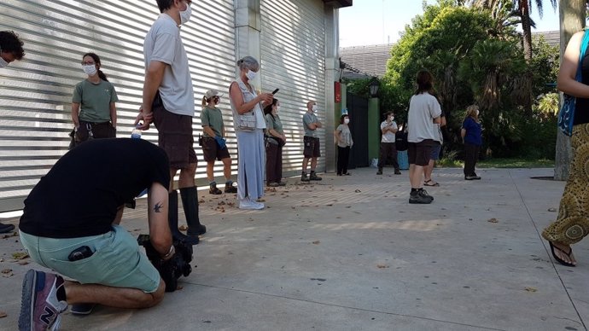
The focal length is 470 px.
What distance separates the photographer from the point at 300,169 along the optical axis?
42.9 ft

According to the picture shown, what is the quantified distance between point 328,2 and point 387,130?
4.93m

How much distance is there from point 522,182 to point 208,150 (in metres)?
6.26

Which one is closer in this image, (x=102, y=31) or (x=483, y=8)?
(x=102, y=31)

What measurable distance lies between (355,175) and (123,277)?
1072cm

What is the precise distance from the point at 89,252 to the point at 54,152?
4538 mm

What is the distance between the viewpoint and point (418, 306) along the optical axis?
2.55m

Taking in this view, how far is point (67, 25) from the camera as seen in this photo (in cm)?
636

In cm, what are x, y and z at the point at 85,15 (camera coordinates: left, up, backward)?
(293, 210, -662)

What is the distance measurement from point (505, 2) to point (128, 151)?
32.3 metres

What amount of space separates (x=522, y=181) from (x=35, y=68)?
358 inches

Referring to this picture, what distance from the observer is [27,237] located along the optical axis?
2.25 m

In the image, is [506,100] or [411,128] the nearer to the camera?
[411,128]

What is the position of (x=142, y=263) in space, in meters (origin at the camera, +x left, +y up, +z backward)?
(0.78, -0.50, -2.42)

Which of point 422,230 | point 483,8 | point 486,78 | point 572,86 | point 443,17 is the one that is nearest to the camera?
point 572,86

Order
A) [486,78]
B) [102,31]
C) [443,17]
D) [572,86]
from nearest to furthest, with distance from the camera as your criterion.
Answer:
1. [572,86]
2. [102,31]
3. [486,78]
4. [443,17]

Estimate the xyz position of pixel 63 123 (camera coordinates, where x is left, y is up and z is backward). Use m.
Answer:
(3.06, 0.56, -6.26)

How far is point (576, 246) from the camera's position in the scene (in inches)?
155

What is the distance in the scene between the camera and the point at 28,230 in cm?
224

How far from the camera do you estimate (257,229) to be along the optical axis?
4.68m

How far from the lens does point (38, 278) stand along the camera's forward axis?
2121 mm

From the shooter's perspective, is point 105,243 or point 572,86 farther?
point 572,86

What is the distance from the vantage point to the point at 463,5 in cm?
2873
